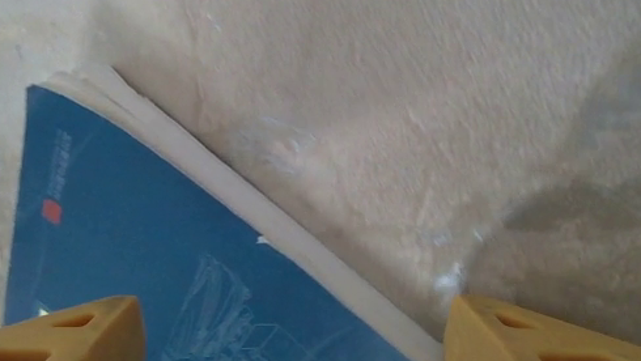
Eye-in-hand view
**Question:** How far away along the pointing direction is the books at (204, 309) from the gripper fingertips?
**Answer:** 3.2 cm

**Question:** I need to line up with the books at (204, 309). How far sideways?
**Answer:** 2.5 cm to the left

